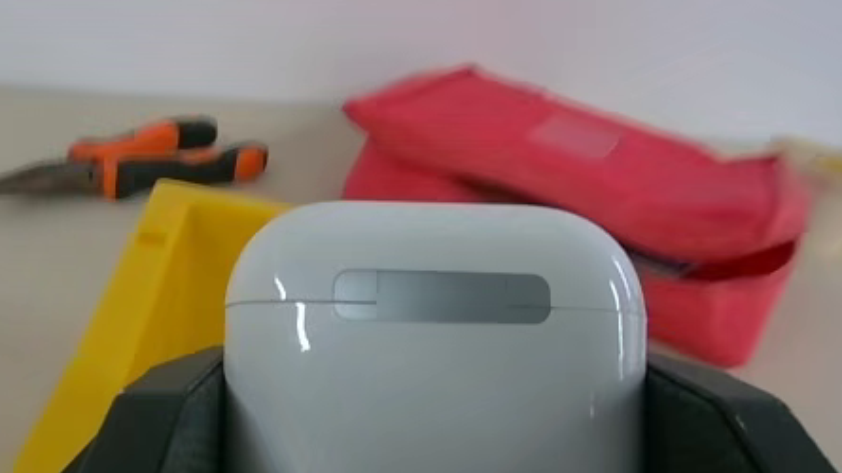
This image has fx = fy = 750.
<question>Work out how long the case lid located at (x=396, y=262) is. In cm, please.</question>
<answer>4.6cm</answer>
